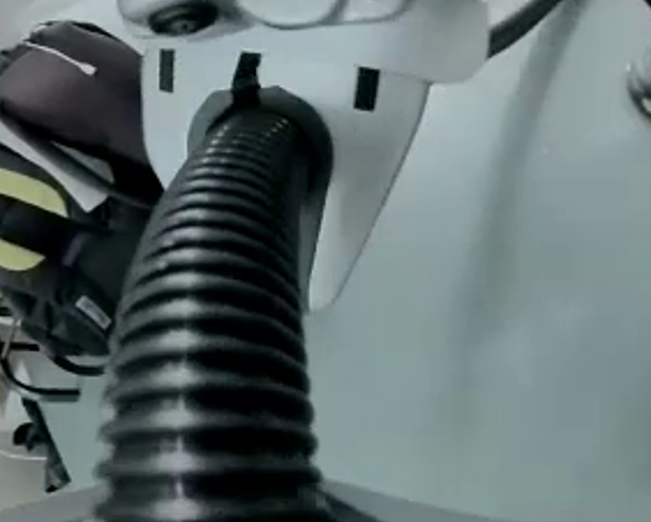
Between point (100, 393) and point (114, 144), the one more in the foreground is point (114, 144).
The camera depth at point (88, 264) is 19.4 inches.
In this image, the depth of point (38, 236) is roughly 17.0 inches.
Measured from the camera, point (492, 206) is 17.5 inches away.
Taking depth into account, point (100, 393) and point (88, 264) are 13.3 inches apart.
From the viewpoint of this photo, point (139, 72) is 14.0 inches away.
The estimated depth of point (368, 465) from the camera is 15.9 inches.
